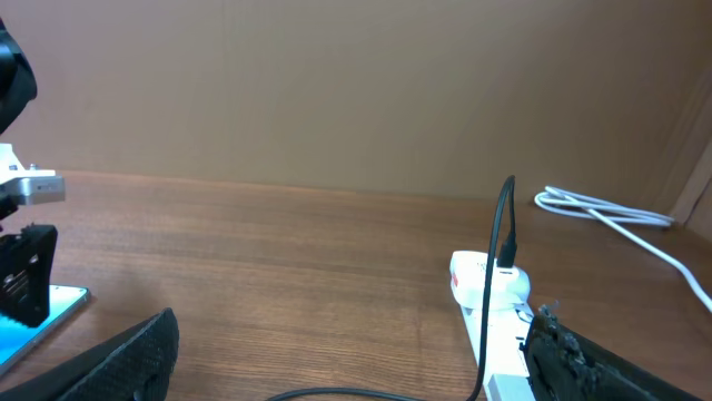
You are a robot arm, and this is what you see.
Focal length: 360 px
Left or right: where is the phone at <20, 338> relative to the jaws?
left

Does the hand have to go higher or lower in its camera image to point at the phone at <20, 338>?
down

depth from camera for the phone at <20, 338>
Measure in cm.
about 30.2 centimetres

